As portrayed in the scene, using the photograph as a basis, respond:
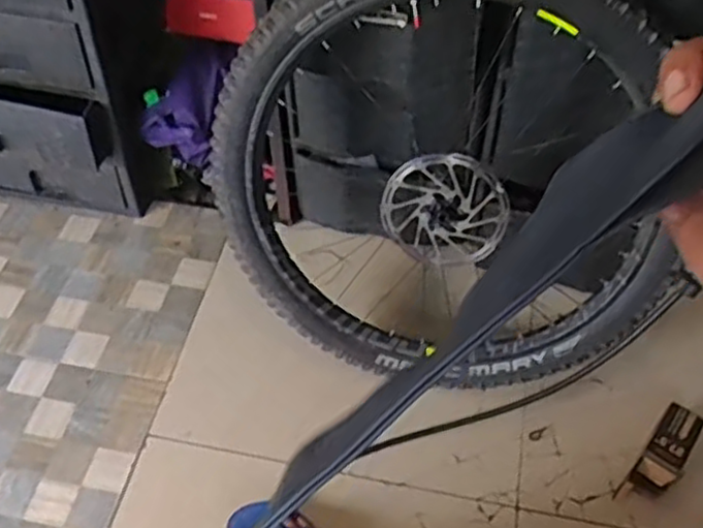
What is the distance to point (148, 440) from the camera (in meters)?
1.180

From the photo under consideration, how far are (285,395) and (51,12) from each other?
0.713 metres

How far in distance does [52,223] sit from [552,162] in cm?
97.6

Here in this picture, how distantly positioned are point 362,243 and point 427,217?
34.5cm

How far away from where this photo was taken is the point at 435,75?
1.058 meters

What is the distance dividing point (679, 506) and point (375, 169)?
2.370ft

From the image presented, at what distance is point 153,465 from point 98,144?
0.564 metres

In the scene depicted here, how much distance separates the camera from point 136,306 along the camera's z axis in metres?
1.347

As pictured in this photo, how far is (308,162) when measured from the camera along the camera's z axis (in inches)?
52.33

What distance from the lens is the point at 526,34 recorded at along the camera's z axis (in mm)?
992

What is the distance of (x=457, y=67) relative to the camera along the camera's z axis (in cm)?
103.1

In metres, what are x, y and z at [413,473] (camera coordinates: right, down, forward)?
(0.097, 0.327, 1.141)

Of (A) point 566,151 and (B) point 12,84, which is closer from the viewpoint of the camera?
(A) point 566,151

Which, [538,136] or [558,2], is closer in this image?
[558,2]

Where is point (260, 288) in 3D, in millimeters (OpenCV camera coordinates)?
(-144, 39, 1171)

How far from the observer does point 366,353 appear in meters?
1.200

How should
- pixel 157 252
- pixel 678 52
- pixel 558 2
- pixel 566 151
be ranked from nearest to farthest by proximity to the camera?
pixel 678 52
pixel 558 2
pixel 566 151
pixel 157 252

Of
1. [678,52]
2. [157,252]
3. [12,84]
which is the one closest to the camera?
[678,52]

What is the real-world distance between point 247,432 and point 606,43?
78.0 cm

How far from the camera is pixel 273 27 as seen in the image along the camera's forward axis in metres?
0.946

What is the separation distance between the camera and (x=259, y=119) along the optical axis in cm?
102.7

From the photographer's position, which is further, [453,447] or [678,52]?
[453,447]

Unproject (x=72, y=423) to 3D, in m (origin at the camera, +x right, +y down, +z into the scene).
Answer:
(-0.454, 0.259, 1.203)
